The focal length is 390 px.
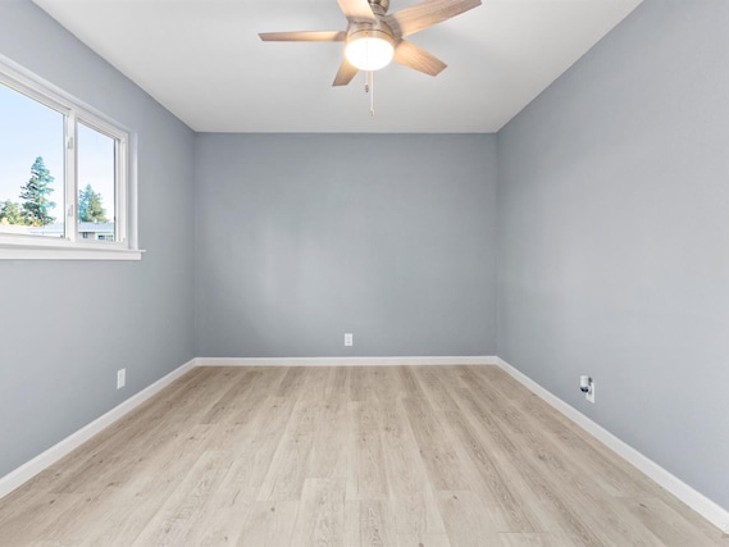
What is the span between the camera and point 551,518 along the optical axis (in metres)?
1.67

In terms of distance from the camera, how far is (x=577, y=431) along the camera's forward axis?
99.6 inches

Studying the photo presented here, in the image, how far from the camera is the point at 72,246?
2221mm

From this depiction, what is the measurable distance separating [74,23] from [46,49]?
0.23 meters

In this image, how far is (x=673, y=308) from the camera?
189 centimetres

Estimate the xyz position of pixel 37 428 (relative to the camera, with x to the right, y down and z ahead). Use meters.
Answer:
(-1.70, 0.81, 2.01)

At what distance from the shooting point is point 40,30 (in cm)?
202

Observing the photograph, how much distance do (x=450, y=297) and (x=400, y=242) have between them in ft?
2.58

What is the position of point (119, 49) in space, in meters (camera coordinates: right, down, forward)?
(-1.53, -1.40, 2.41)

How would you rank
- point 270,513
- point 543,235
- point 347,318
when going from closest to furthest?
point 270,513 < point 543,235 < point 347,318

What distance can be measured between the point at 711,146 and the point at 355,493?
2.17 meters

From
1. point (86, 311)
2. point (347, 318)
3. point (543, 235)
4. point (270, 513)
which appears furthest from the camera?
point (347, 318)

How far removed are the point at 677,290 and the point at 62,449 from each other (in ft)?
10.8

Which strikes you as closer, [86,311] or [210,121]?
[86,311]

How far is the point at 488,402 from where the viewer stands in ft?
9.92

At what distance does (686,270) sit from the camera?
1.81 metres

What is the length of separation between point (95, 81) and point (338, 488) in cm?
281

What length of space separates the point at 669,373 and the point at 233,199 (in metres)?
3.78

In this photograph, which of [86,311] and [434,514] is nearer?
[434,514]

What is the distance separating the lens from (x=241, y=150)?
4.06 meters

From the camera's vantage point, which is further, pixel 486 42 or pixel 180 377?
pixel 180 377

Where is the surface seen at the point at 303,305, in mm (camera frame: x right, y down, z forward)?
(-645, 335, 4071)

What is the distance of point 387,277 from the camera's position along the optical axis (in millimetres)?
4111
